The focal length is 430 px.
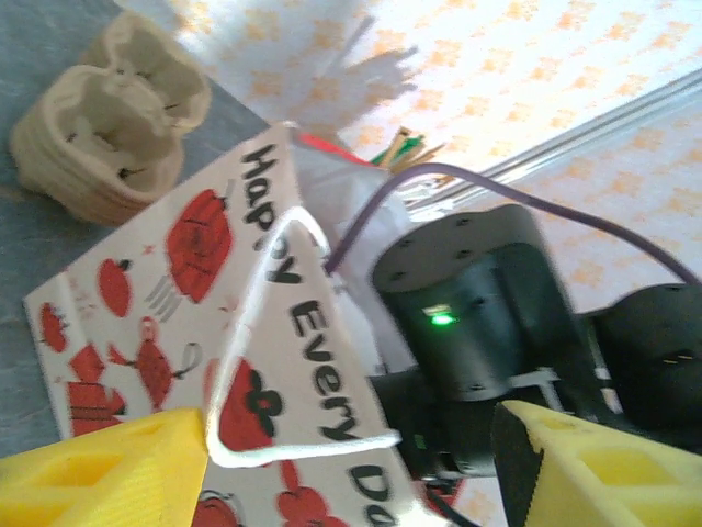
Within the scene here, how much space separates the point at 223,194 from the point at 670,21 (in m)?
0.815

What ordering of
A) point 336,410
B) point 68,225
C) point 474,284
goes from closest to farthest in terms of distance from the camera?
point 474,284 → point 336,410 → point 68,225

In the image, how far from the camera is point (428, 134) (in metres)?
0.832

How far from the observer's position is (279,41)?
0.620 m

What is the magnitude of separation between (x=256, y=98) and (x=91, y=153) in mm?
385

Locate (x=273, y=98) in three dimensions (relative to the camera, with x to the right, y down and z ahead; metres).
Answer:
(-0.118, -0.273, 0.706)

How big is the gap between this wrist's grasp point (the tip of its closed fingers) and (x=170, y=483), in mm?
37

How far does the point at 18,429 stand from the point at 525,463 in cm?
34.0

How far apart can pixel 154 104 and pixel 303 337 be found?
30.2cm

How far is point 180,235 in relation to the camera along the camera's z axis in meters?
0.226

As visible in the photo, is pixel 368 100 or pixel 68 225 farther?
pixel 368 100

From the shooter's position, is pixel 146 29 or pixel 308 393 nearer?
pixel 308 393

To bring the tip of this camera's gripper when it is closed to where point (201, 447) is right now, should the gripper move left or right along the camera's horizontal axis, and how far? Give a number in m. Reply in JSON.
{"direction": "left", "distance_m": 0.031}

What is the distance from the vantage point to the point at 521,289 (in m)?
0.157

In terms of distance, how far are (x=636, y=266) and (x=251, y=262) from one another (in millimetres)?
784

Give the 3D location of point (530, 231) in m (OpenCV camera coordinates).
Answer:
(0.068, -0.012, 0.159)

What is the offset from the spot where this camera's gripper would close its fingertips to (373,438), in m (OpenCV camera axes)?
(0.010, 0.032, 0.073)

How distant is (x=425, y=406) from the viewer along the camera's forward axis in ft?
0.682

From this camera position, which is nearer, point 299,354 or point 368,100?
point 299,354

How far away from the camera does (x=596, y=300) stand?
771 mm

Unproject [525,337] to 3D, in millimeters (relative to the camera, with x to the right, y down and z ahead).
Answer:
(70, 28, 166)

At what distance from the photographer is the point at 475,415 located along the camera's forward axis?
0.187m

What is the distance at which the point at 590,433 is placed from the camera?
0.073 meters

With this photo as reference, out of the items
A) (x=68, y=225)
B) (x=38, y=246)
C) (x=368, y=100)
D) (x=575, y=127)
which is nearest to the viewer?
(x=38, y=246)

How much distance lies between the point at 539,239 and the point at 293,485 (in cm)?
14.8

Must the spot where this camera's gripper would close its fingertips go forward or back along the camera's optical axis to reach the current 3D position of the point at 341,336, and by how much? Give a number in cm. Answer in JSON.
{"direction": "forward", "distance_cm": 8.1}

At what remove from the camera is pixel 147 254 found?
242mm
